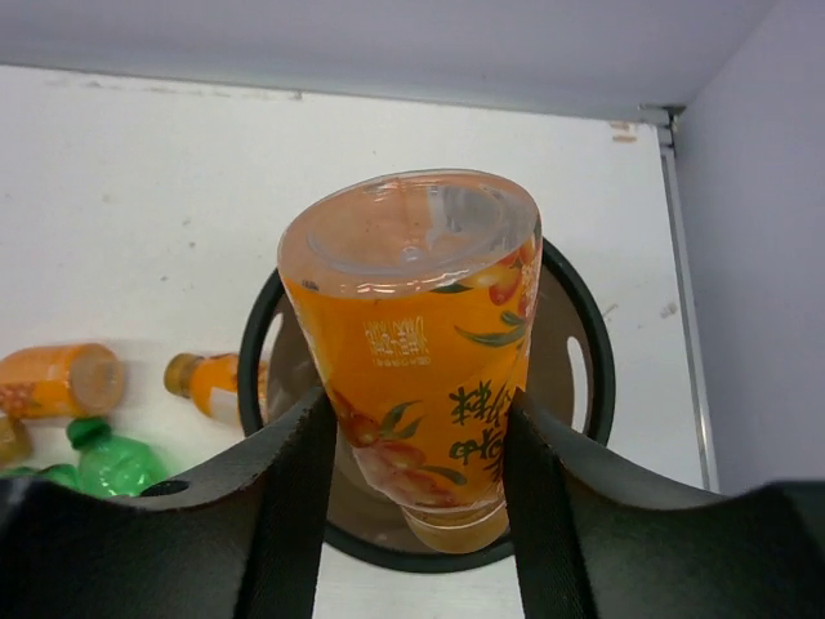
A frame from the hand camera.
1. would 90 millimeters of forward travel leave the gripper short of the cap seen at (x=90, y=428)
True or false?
True.
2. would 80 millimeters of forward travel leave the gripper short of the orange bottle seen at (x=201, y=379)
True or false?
True.
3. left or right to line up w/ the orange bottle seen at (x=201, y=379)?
Left.
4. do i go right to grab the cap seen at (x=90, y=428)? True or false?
False.
